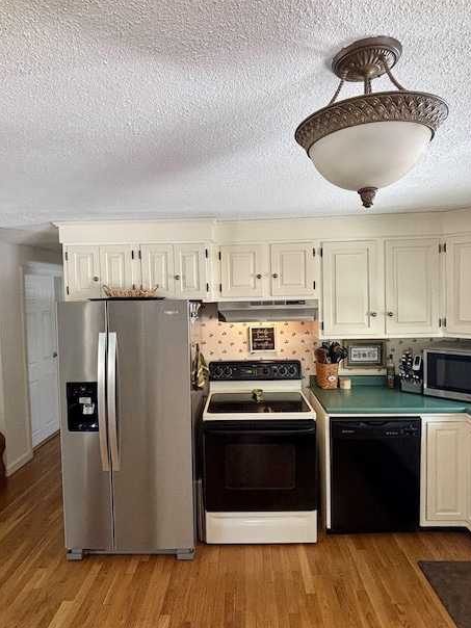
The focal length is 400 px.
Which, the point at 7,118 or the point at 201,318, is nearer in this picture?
the point at 7,118

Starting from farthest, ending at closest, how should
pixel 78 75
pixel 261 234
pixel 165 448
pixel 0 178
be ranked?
pixel 261 234
pixel 165 448
pixel 0 178
pixel 78 75

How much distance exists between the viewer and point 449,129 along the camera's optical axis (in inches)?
56.7

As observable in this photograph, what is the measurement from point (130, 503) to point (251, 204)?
6.85 ft

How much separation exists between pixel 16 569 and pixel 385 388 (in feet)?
9.38

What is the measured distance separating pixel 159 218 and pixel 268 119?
5.63 ft

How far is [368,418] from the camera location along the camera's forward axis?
8.93ft

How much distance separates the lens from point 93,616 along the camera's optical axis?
7.15 ft

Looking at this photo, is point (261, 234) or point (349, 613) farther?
point (261, 234)

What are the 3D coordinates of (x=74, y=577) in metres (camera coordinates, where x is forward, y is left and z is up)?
(2.49, 0.99, -1.62)

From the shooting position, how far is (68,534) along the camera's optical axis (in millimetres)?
2645

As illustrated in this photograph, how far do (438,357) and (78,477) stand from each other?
8.57 ft

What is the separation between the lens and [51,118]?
1270 millimetres

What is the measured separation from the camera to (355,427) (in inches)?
107

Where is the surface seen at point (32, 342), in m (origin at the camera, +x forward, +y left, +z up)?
(4.45, 2.26, -0.31)

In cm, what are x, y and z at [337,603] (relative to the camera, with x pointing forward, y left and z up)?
(223, -56, -158)

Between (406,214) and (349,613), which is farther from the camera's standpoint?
(406,214)

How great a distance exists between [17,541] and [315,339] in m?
2.68

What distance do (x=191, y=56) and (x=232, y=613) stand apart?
99.9 inches

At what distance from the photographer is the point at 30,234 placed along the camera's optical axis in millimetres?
3446

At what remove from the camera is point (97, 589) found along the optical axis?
2387 millimetres

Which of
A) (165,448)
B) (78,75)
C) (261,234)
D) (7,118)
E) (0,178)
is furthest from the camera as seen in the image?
(261,234)

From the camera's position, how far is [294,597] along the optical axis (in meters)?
2.28
